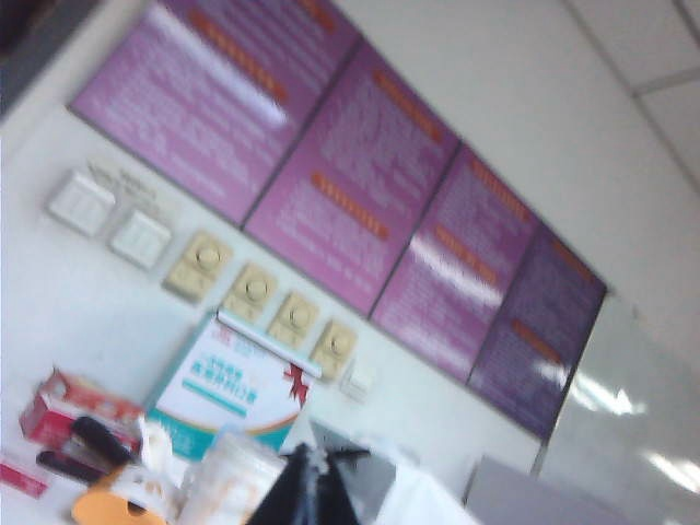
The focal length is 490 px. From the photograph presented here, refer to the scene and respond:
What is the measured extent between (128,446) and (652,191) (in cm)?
199.7

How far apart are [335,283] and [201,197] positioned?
1.241 ft

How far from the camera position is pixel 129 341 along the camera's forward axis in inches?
39.77

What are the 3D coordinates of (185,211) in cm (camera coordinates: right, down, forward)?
(-37.3, -11.2, 106.6)

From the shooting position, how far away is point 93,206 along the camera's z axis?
0.978 metres

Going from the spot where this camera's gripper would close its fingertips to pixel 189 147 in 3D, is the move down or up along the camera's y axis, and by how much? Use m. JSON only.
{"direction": "up", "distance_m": 0.286}

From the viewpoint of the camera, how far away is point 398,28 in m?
1.324

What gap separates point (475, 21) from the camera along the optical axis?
1.462 meters

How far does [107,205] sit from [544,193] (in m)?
1.274

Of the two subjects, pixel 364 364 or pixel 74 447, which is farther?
pixel 364 364

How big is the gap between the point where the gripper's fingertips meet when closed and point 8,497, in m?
0.540

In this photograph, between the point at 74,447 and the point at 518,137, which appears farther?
the point at 518,137

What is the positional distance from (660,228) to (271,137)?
162.3 cm

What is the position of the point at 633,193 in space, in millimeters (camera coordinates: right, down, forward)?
(1030, -266, 1876)

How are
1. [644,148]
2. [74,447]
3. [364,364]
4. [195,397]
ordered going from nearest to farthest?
[74,447]
[195,397]
[364,364]
[644,148]

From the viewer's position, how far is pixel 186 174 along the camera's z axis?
1.057 metres

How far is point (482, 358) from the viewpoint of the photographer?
4.942 feet

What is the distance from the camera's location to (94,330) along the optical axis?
98.1cm

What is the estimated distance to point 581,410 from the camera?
178.4cm

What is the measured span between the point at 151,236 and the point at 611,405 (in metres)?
1.719

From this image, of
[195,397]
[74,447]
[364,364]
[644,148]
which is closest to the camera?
[74,447]

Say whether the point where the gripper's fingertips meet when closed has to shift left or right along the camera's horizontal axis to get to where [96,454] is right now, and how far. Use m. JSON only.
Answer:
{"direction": "left", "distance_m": 0.323}

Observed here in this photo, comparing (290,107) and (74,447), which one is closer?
(74,447)

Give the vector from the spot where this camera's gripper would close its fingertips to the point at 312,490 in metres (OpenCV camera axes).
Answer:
(0.001, 0.001, -0.009)

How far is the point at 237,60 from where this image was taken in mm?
1105

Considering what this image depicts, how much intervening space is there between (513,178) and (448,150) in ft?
0.876

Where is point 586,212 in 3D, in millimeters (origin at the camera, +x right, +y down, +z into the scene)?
(791, -178, 1736)
